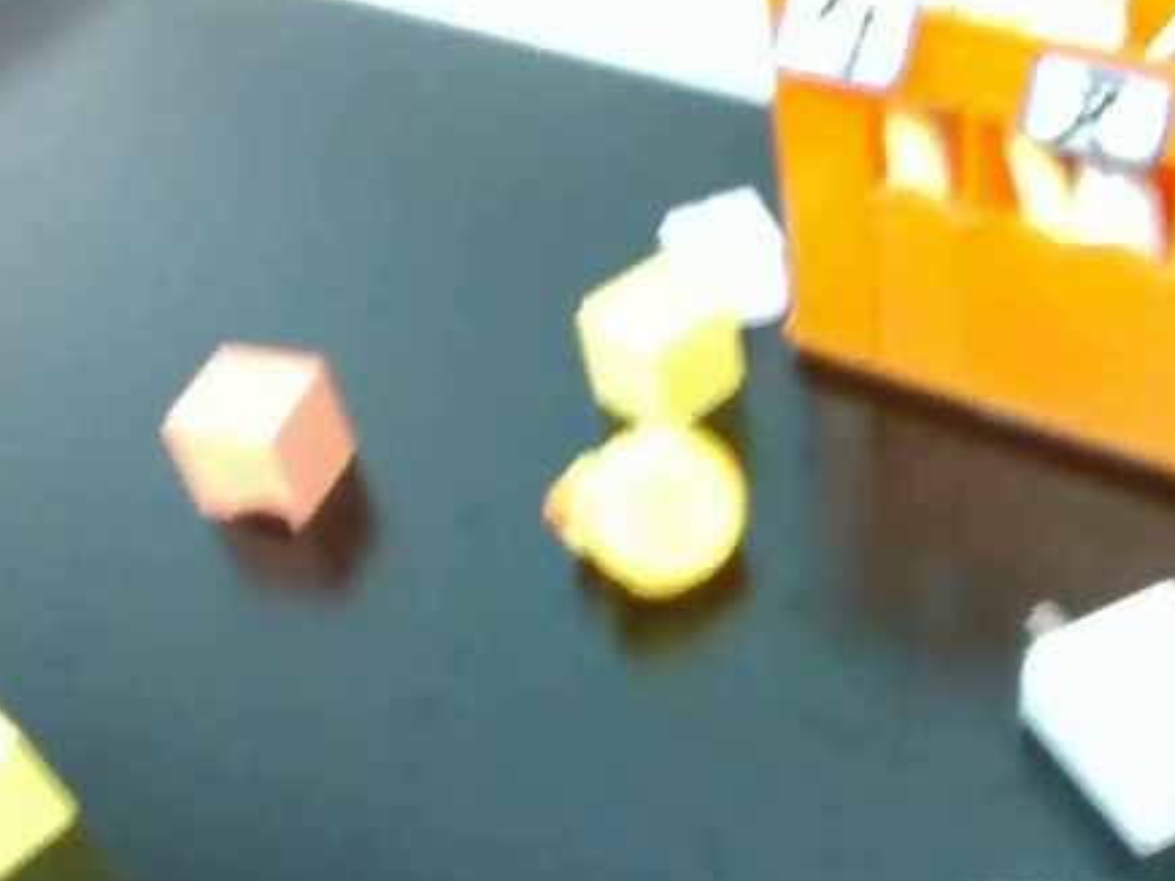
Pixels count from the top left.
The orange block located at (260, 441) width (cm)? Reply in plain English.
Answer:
A gripper closing on the orange block located at (260, 441) needs an opening of about 6 cm.
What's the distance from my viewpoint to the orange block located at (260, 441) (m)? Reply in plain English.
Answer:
The depth of the orange block located at (260, 441) is 0.49 m.
